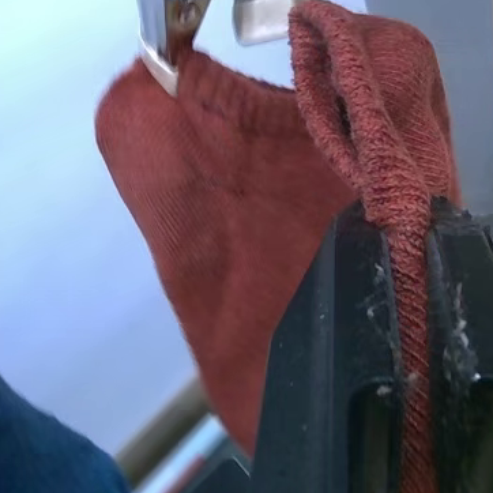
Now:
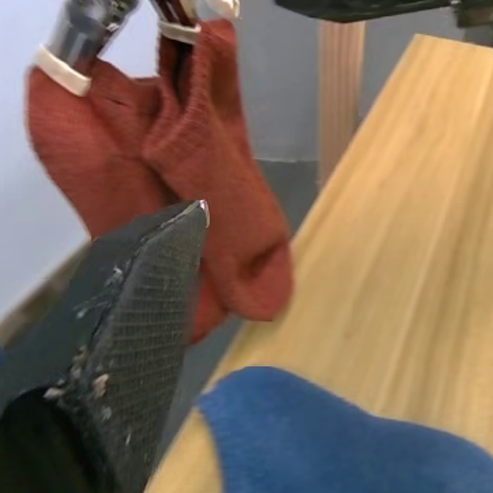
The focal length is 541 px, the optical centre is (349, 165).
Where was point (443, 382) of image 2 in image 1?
out of view
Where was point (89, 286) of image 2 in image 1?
on the gripper
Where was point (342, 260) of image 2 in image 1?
out of view
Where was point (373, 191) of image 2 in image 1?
out of view
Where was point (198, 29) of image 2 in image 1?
moved
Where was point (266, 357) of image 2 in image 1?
hidden
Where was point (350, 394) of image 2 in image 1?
out of view
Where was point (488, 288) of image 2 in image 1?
out of view
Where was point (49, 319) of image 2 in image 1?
on the gripper
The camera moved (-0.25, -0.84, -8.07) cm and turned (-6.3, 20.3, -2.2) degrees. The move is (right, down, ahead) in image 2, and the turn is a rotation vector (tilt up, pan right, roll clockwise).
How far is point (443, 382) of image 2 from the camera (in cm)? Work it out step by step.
In image 1: out of view, so can't triangulate
Depth by eye ≈ 31.6 cm
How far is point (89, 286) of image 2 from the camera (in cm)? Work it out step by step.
In image 1: it moves with the camera, so can't triangulate
Depth by eye ≈ 6.9 cm
